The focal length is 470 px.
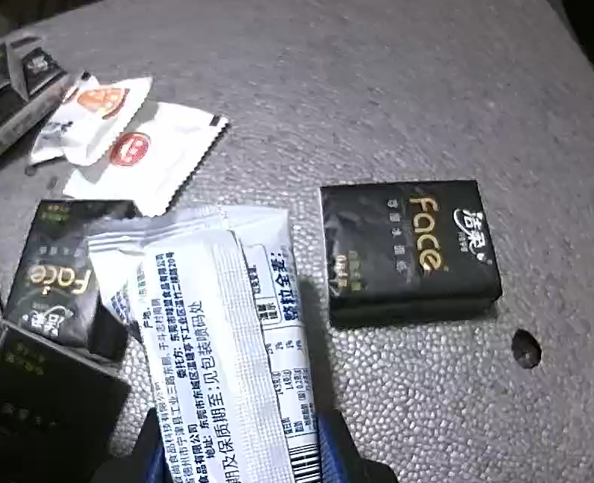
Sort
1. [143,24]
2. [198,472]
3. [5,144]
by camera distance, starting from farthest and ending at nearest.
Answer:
[143,24]
[5,144]
[198,472]

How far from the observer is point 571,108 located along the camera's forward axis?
8.39 inches

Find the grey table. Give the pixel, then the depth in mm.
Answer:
[392,110], 216 mm

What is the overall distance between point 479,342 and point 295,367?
0.283 ft

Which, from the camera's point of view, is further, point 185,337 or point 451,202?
point 451,202

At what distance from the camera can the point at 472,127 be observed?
20.9 centimetres

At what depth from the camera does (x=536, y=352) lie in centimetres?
16.2

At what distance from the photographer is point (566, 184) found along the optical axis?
193 mm

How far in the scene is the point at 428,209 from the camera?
168 millimetres

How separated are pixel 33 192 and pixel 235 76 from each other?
0.122m

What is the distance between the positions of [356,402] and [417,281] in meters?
0.048

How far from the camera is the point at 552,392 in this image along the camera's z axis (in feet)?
0.504

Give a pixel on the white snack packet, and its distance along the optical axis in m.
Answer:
(226, 390), 0.108 m

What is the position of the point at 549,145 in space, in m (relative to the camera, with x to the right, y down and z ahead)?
(0.124, -0.049, 0.203)

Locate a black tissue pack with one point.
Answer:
(39, 399)

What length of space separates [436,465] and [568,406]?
5.9 cm

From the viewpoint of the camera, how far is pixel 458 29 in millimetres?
242

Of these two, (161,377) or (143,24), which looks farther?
(143,24)

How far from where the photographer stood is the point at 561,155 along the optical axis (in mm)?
200

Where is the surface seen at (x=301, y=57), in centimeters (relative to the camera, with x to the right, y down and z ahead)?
(0.4, -9.9, 23.8)
